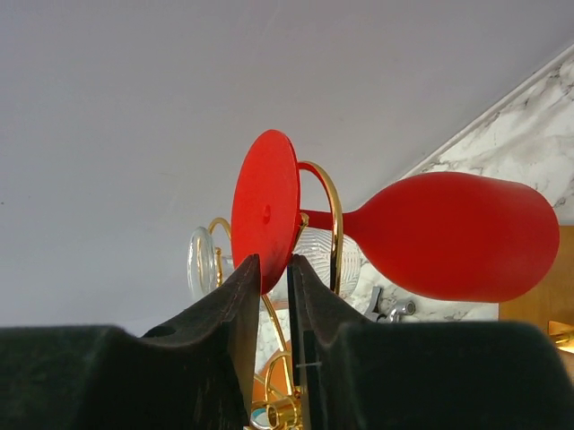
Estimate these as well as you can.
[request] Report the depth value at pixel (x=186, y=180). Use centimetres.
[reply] Its depth is about 44.7 centimetres.
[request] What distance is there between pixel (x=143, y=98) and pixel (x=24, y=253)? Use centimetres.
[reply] roughly 36.6 centimetres
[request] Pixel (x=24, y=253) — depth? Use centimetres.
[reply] I'd say 51.7 centimetres.
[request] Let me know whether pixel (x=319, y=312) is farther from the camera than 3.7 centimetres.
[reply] Yes
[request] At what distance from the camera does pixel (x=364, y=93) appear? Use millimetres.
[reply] Close to 373 millimetres.
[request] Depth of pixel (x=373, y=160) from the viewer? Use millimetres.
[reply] About 494 millimetres.
